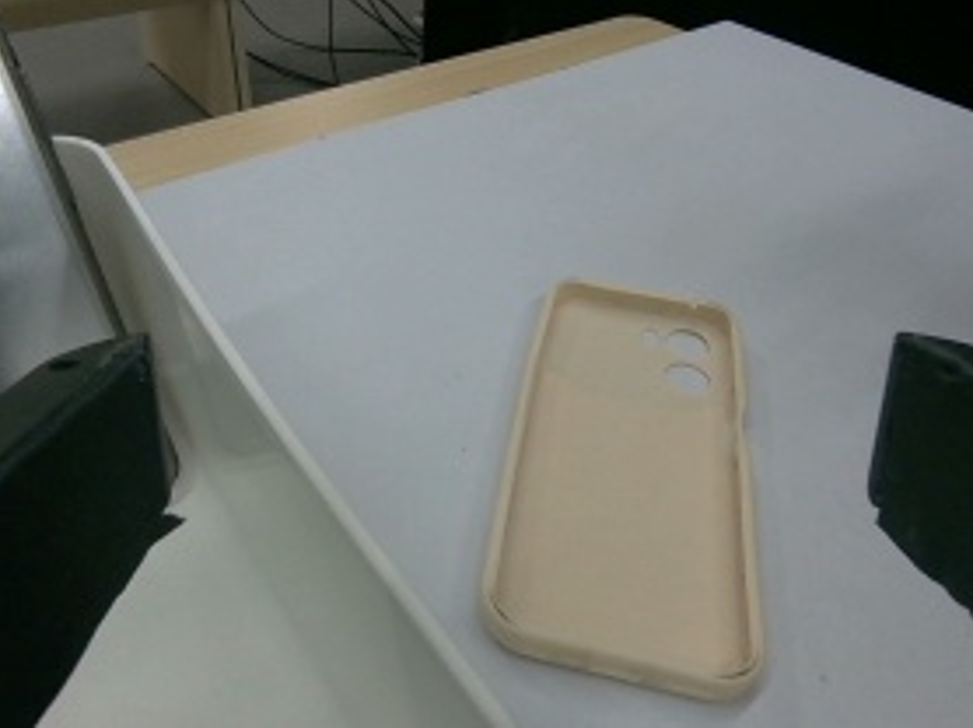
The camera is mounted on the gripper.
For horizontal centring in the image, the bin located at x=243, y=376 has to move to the right.
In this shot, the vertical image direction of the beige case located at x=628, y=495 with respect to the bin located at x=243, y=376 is down.
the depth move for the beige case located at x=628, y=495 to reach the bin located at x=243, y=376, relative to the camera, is closer
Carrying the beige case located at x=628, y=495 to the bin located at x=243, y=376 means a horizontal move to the left in the frame.
